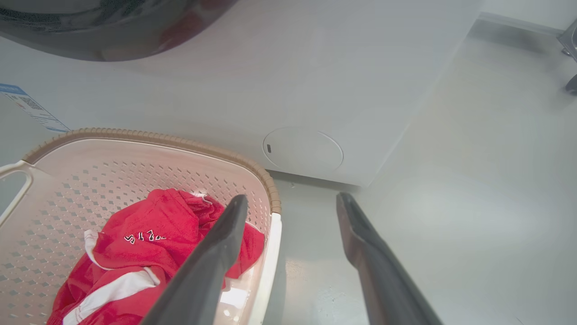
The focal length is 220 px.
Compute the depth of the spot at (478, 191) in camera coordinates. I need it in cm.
31.9
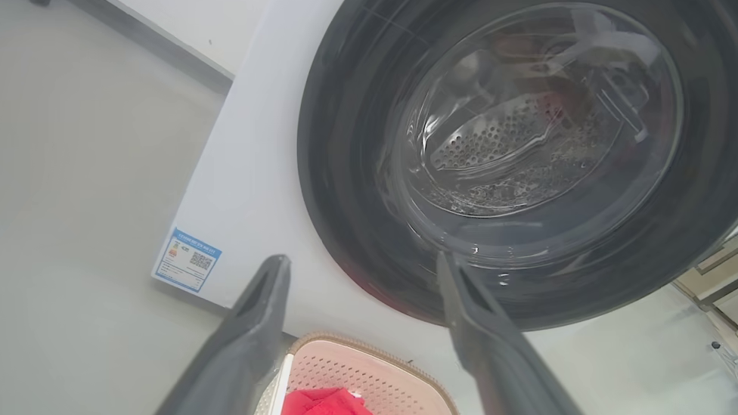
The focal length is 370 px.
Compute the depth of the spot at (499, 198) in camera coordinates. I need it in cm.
45.5
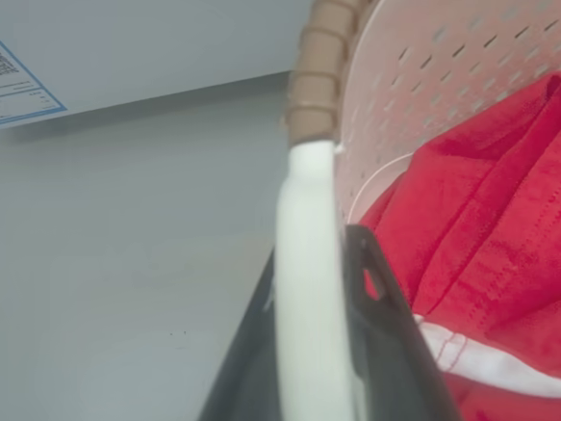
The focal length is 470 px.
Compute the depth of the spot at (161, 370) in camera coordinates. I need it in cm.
35.6
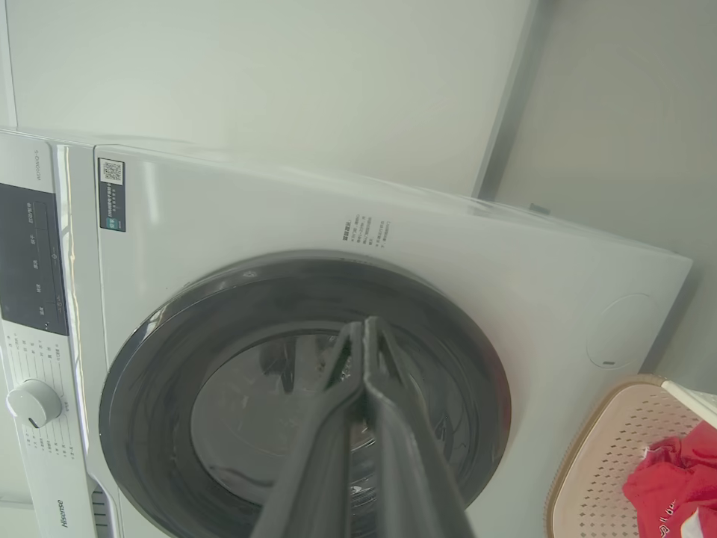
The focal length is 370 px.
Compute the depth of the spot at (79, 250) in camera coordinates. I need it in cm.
37.6
